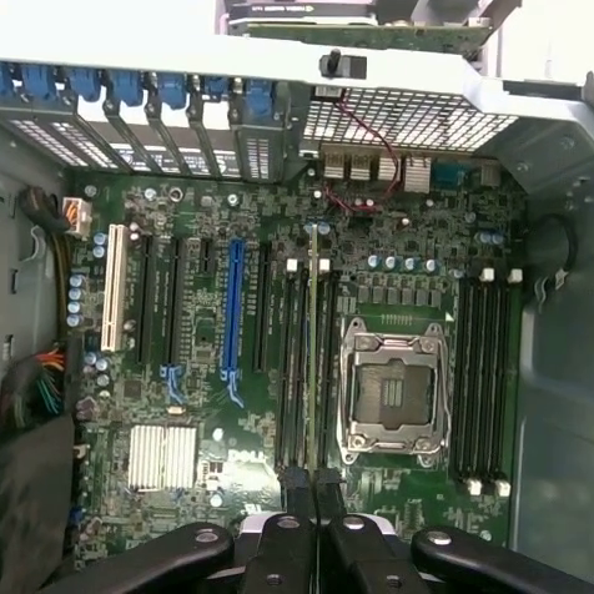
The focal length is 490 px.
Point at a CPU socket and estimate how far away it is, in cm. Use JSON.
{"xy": [393, 374], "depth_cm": 34.6}
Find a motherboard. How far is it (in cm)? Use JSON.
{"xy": [350, 335], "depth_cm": 34.7}
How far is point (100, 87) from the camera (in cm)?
23.1
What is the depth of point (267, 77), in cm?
19.9
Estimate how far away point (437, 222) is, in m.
0.35
